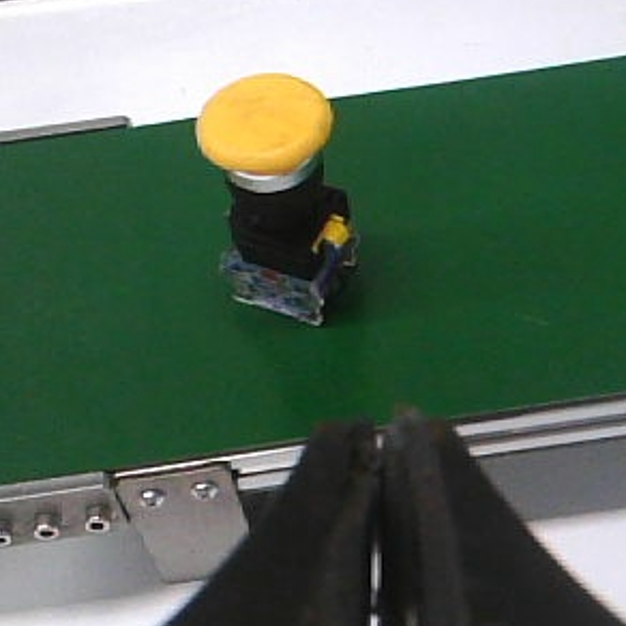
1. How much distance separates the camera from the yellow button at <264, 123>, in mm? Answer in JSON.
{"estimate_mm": 286}
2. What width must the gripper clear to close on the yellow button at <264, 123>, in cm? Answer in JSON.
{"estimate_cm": 3.7}
